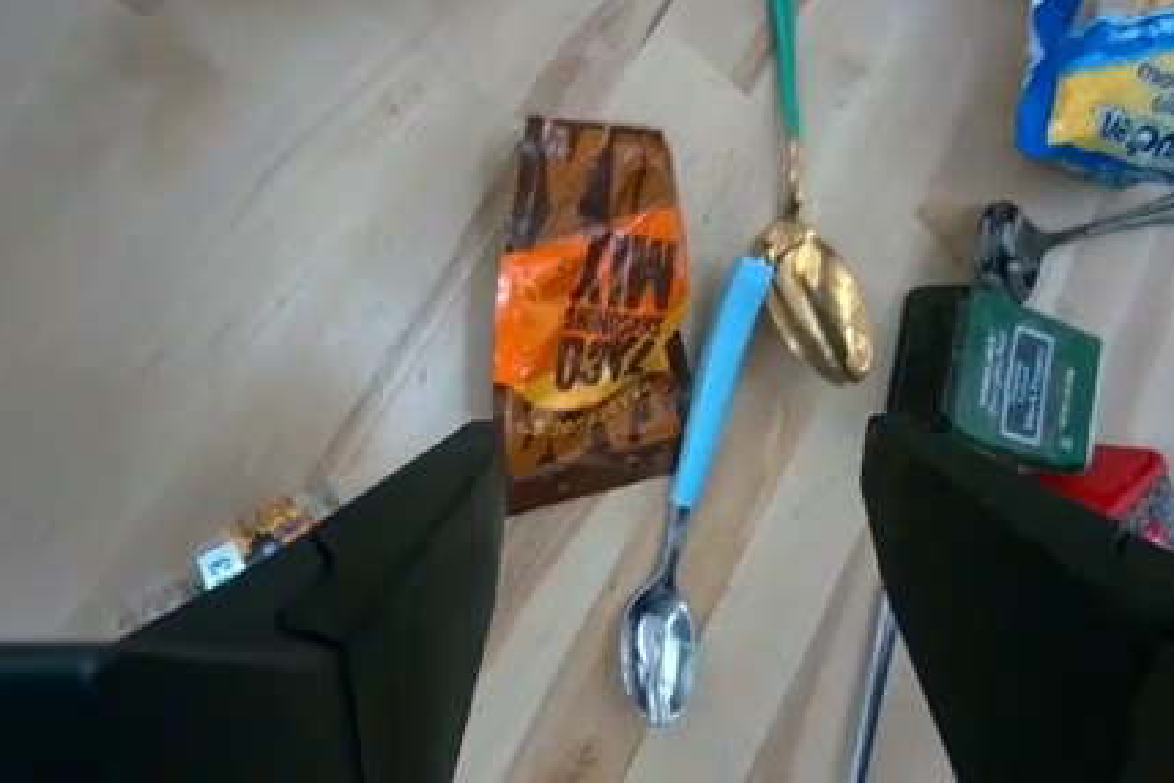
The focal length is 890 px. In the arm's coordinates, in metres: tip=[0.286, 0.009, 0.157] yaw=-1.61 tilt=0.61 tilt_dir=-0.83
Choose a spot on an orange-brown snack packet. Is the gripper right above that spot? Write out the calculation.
Orange-brown snack packet: at (589, 318)
Where the gripper would land: (390, 397)
Error right in the image ≈ 0.056 m
Error up in the image ≈ 0.023 m
Image right, in the arm's axes = (cos(yaw), sin(yaw)) = (cos(-1.61), sin(-1.61)) = (-0.039, -0.999)
Image up, in the arm's axes = (-sin(yaw), cos(yaw)) = (0.999, -0.039)
Move = error right × image right + error up × image up = 0.056 × (-0.039, -0.999) + 0.023 × (0.999, -0.039) = (0.021, -0.057) m
Goal = tip + move = (0.286, 0.009) + (0.021, -0.057) = (0.307, -0.048) m
Length of the move = √(0.021² + (-0.057)²) = 0.061 m
Lined up (within 0.02 m)? 0.061 ≥ 0.02, so no
